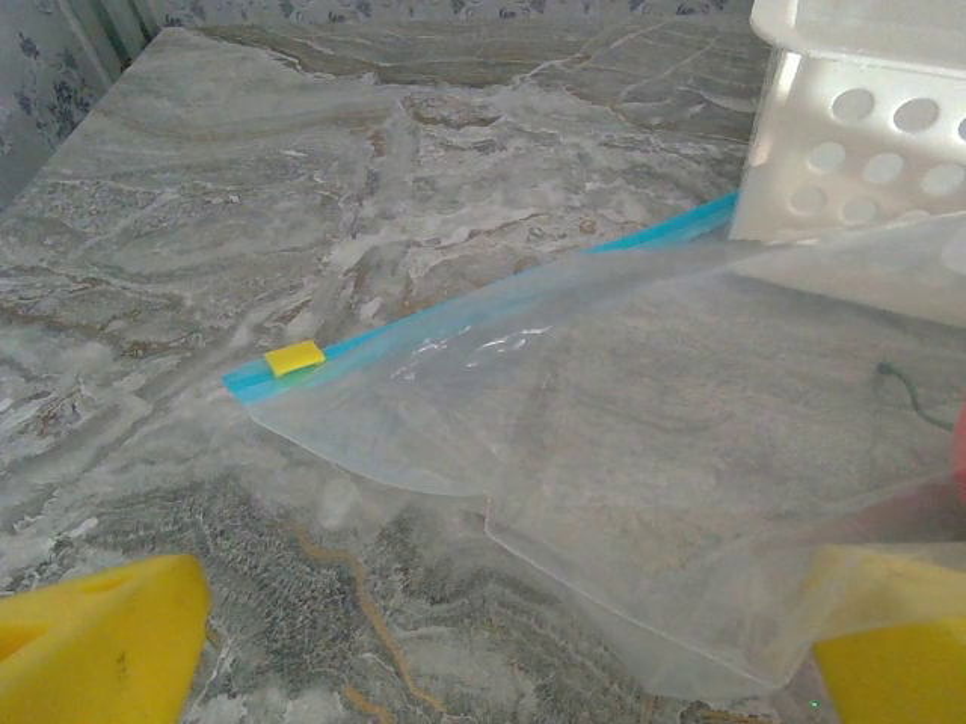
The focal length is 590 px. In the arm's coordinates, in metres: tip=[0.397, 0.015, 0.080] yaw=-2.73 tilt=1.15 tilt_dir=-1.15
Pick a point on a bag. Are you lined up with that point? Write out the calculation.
Bag: at (649, 454)
Spot straight below the gripper: (505, 678)
Gap right in the image ≈ 0.043 m
Gap up in the image ≈ 0.060 m
Image right, in the arm's axes = (cos(yaw), sin(yaw)) = (cos(-2.73), sin(-2.73)) = (-0.916, -0.400)
Image up, in the arm's axes = (-sin(yaw), cos(yaw)) = (0.400, -0.916)
Move = gap right · image right + gap up · image up = 0.043 · (-0.916, -0.400) + 0.060 · (0.400, -0.916) = (-0.015, -0.072) m
Target = tip + move = (0.397, 0.015) + (-0.015, -0.072) = (0.382, -0.057) m
Length of the move = √((-0.015)² + (-0.072)²) = 0.074 m
Lined up (within 0.02 m)? 0.074 ≥ 0.02, so no
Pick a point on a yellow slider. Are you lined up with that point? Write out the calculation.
Yellow slider: at (296, 358)
Spot straight below the gripper: (505, 678)
Gap right in the image ≈ -0.070 m
Gap up in the image ≈ 0.098 m
Image right, in the arm's axes = (cos(yaw), sin(yaw)) = (cos(-2.73), sin(-2.73)) = (-0.916, -0.400)
Image up, in the arm's axes = (-sin(yaw), cos(yaw)) = (0.400, -0.916)
Move = gap right · image right + gap up · image up = -0.070 · (-0.916, -0.400) + 0.098 · (0.400, -0.916) = (0.103, -0.062) m
Target = tip + move = (0.397, 0.015) + (0.103, -0.062) = (0.500, -0.047) m
Length of the move = √(0.103² + (-0.062)²) = 0.120 m
Lined up (within 0.02 m)? 0.120 ≥ 0.02, so no
